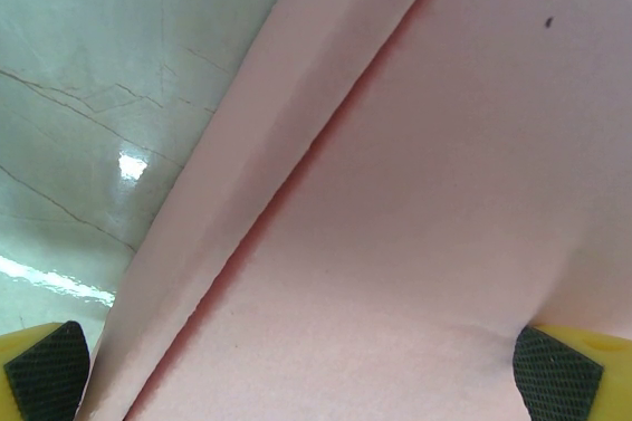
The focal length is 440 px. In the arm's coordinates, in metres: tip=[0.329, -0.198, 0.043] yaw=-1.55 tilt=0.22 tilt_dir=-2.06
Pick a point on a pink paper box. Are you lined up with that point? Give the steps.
Pink paper box: pixel (414, 246)
Spot straight below the gripper: (300, 344)
Error right in the picture ≈ 0.019 m
Error up in the picture ≈ 0.030 m
Picture right, in the arm's axes = (cos(yaw), sin(yaw)) = (cos(-1.55), sin(-1.55)) = (0.021, -1.000)
Picture up, in the arm's axes = (-sin(yaw), cos(yaw)) = (1.000, 0.021)
Move = error right × picture right + error up × picture up = 0.019 × (0.021, -1.000) + 0.030 × (1.000, 0.021) = (0.030, -0.018) m
New position = tip + move = (0.329, -0.198) + (0.030, -0.018) = (0.359, -0.216) m
Distance to move = √(0.030² + (-0.018)²) = 0.035 m
Lined up (within 0.02 m)? 0.035 ≥ 0.02, so no
